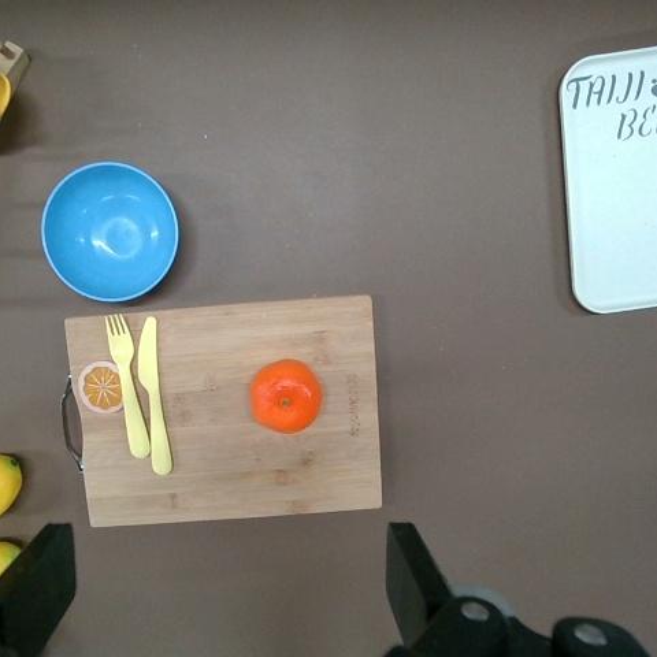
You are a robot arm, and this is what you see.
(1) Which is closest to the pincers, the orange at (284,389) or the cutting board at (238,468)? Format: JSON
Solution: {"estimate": "orange"}
